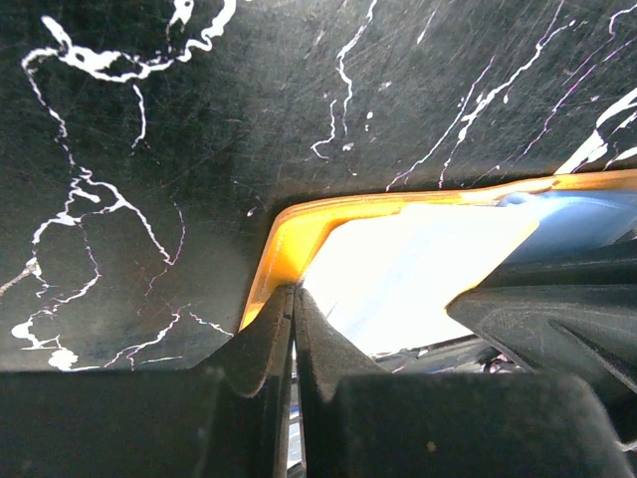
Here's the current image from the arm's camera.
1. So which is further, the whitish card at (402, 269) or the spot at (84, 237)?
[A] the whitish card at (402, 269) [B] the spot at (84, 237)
A
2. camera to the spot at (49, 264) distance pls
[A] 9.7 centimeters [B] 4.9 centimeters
A
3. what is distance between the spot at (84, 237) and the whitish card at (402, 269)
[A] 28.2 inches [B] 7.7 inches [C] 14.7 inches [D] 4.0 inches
D
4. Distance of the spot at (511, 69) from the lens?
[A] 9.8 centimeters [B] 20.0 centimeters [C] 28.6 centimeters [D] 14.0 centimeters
A
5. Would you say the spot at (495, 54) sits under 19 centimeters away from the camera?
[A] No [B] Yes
B
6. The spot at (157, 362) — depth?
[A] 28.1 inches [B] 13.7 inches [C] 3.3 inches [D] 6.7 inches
D
